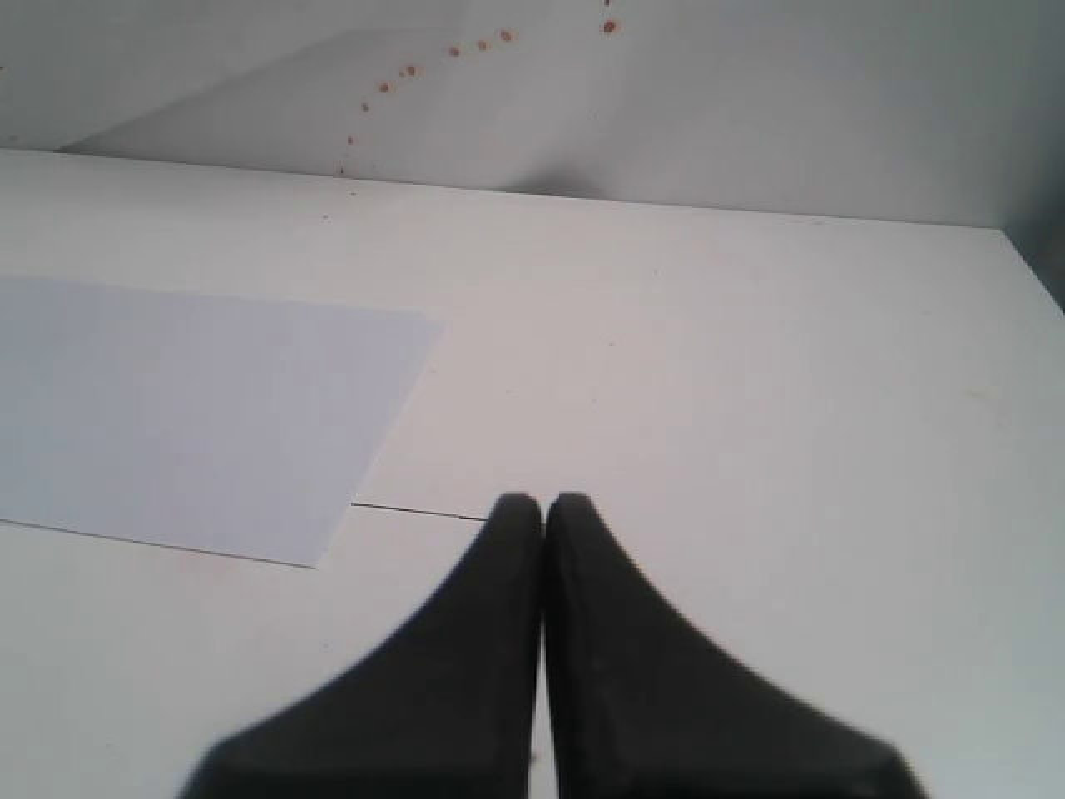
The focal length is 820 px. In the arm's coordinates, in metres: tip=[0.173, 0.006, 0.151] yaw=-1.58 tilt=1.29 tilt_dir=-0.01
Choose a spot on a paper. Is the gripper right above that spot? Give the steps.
Paper: at (175, 420)
Spot straight below the gripper: below the image
Error right in the image ≈ -0.178 m
Error up in the image ≈ 0.250 m
Image right, in the arm's axes = (cos(yaw), sin(yaw)) = (cos(-1.58), sin(-1.58)) = (-0.009, -1.000)
Image up, in the arm's axes = (-sin(yaw), cos(yaw)) = (1.000, -0.009)
Move = error right × image right + error up × image up = -0.178 × (-0.009, -1.000) + 0.250 × (1.000, -0.009) = (0.252, 0.176) m
Goal = tip + move = (0.173, 0.006) + (0.252, 0.176) = (0.425, 0.182) m
Distance to move = √(0.252² + 0.176²) = 0.307 m
Lined up (within 0.02 m)? 0.307 ≥ 0.02, so no
